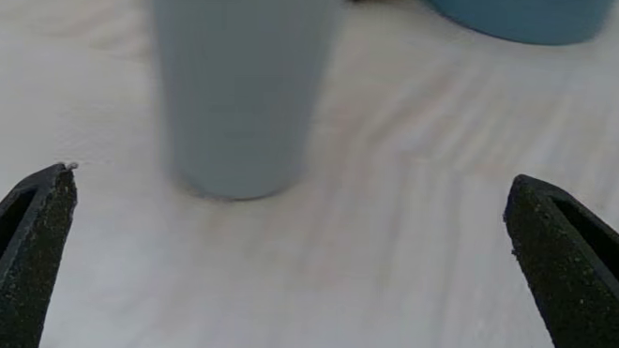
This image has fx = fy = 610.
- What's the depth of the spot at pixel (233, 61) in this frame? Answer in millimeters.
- approximately 210 mm
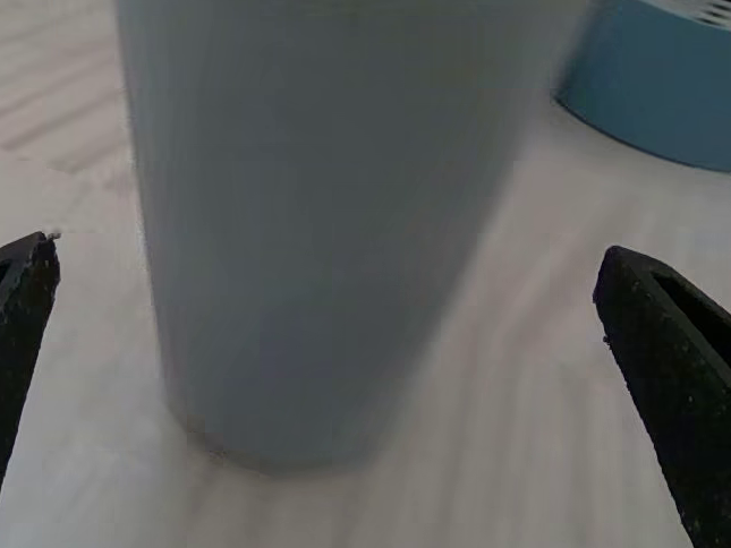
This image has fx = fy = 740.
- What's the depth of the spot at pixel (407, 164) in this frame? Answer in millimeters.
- approximately 119 mm
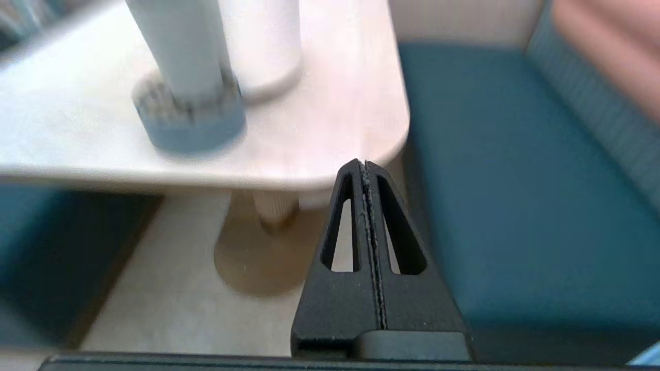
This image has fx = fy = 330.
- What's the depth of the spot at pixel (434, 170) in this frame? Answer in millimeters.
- approximately 828 mm
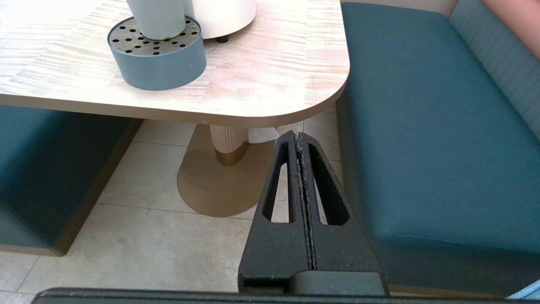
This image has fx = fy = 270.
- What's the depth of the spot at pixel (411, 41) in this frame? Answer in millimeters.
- approximately 1065 mm
